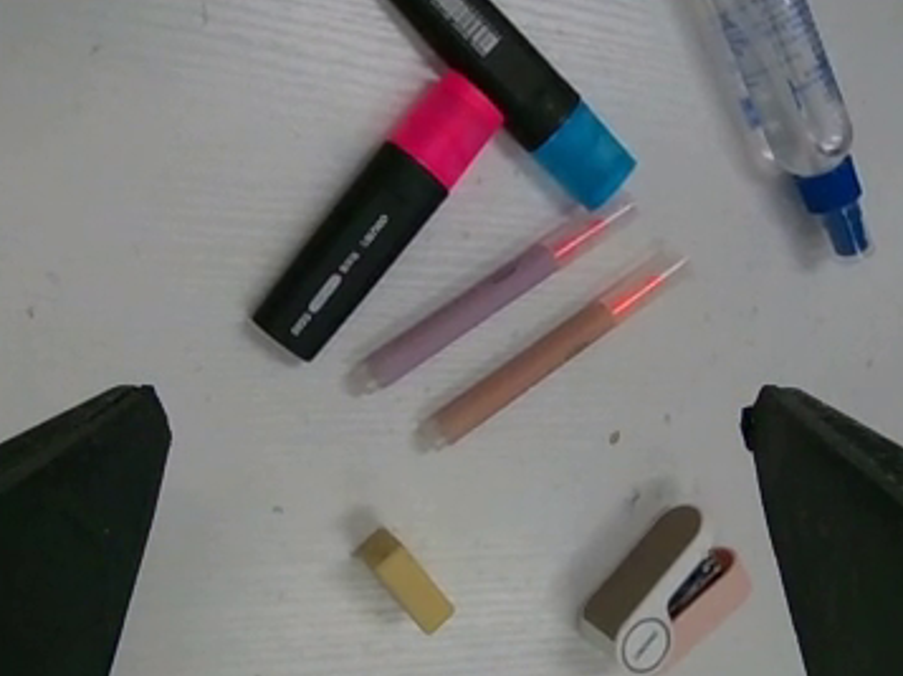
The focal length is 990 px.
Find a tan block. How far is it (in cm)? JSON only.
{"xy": [405, 581], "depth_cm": 32.6}
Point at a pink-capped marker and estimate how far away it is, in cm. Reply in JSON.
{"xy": [375, 216], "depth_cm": 31.8}
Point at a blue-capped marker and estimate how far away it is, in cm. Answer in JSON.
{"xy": [502, 69], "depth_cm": 33.2}
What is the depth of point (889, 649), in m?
0.101
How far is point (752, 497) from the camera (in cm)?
40.8
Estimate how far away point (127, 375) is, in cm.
30.5
